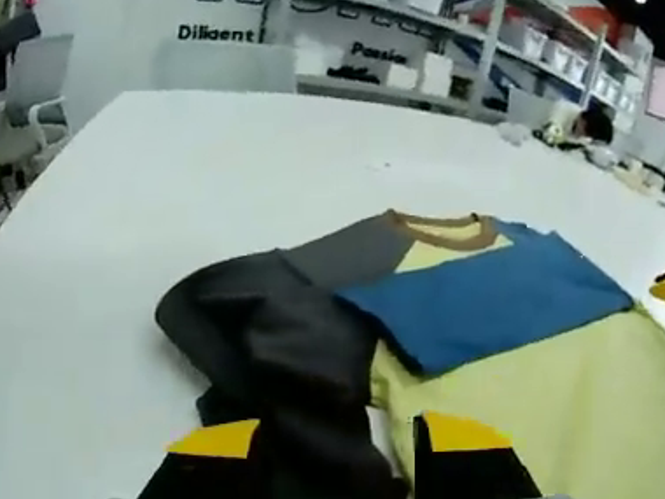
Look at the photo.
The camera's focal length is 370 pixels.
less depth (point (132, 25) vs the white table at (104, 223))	The white table at (104, 223)
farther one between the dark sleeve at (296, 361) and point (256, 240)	Point (256, 240)
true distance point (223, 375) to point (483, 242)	32.6 centimeters
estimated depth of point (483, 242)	39.7 centimeters
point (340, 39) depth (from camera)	247.5 centimeters
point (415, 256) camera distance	33.9 centimeters
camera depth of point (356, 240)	34.1 centimeters
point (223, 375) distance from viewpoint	17.4 centimeters
